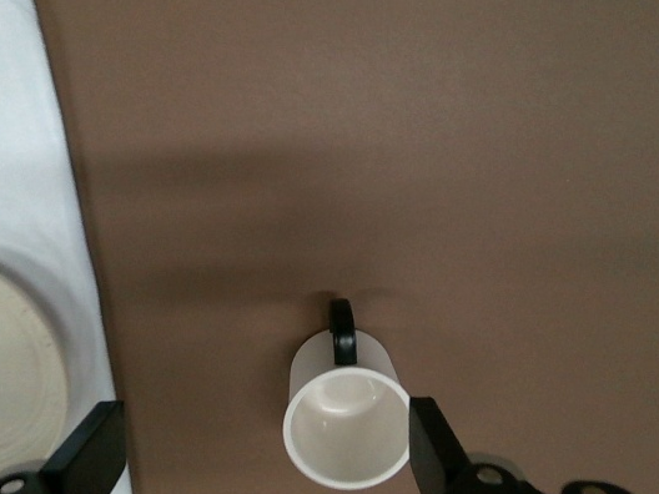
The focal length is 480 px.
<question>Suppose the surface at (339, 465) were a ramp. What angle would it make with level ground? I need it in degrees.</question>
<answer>88</answer>
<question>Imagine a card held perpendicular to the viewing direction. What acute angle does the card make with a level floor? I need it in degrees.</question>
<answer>14</answer>
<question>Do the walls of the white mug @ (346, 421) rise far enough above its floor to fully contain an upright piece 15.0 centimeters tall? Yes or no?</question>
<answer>no</answer>
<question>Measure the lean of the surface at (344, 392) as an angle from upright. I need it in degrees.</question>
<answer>84</answer>
